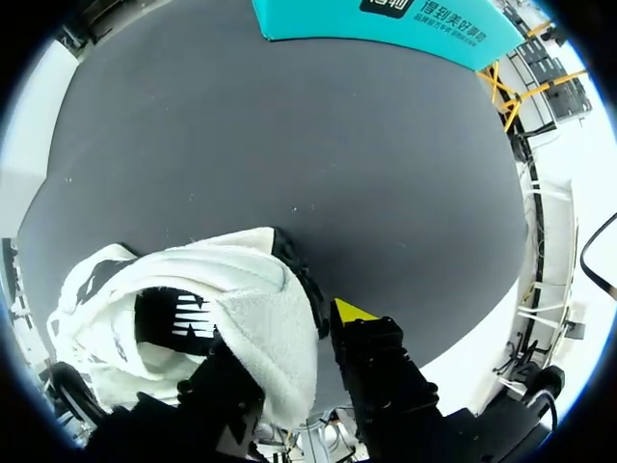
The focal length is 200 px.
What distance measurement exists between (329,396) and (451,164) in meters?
0.29

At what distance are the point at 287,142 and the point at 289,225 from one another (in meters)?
0.07

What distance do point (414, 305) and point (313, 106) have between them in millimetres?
210

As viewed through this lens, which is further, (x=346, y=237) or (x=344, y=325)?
(x=346, y=237)

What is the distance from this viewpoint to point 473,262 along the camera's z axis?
7.43 inches

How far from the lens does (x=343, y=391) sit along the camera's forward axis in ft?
0.54

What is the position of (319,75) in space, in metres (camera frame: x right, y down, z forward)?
(0.009, -0.147, 0.158)

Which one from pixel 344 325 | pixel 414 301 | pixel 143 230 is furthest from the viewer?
pixel 414 301

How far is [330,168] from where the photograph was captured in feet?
0.52

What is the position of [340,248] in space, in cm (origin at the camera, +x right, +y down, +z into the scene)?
(2.4, 1.7, 16.1)

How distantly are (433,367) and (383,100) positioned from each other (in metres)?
0.33

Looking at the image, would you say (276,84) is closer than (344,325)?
No

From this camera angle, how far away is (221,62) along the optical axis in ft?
0.47

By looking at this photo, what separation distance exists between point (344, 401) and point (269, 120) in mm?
296

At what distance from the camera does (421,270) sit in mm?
174

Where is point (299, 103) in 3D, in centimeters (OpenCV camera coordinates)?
(-0.9, -10.9, 15.5)

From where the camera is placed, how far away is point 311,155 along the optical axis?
0.517ft

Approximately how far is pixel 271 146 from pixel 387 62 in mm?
180

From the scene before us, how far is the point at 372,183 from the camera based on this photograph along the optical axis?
0.542 ft

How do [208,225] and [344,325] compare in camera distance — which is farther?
[208,225]

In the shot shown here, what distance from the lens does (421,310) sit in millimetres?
176

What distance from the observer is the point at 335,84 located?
16.0 cm

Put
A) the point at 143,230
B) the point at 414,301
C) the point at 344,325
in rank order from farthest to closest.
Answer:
the point at 414,301 → the point at 143,230 → the point at 344,325
